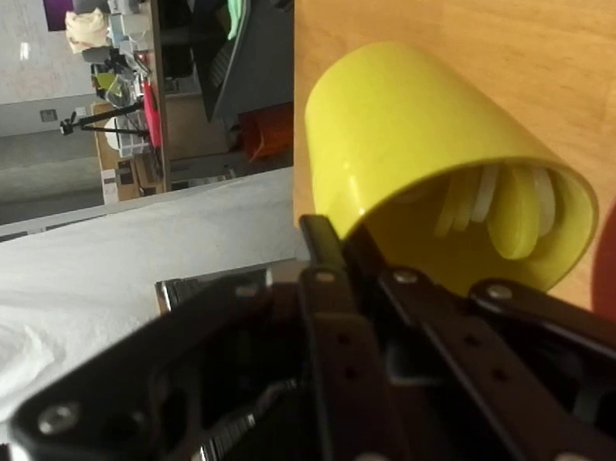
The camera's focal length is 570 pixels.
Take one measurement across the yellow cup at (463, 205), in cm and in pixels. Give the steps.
Real span ≈ 9.9 cm
Edge pixels: (313, 89), (559, 279)
Apparent span = √((559 - 313)² + (279 - 89)²) = 311 px
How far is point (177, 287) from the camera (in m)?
1.723
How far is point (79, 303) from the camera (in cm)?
209.7
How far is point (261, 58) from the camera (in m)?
2.249
